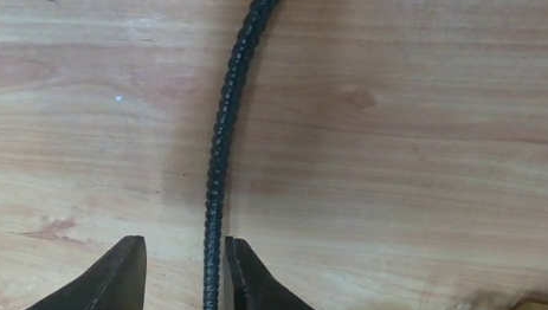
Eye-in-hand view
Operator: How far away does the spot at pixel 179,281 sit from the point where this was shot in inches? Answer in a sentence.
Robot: The spot at pixel 179,281 appears at a camera distance of 7.0 inches.
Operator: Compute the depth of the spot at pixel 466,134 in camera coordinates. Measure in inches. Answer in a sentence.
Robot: The spot at pixel 466,134 appears at a camera distance of 5.4 inches.
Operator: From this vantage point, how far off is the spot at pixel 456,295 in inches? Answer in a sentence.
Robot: The photo places the spot at pixel 456,295 at a depth of 6.6 inches.
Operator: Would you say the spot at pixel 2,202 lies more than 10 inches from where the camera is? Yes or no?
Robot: No
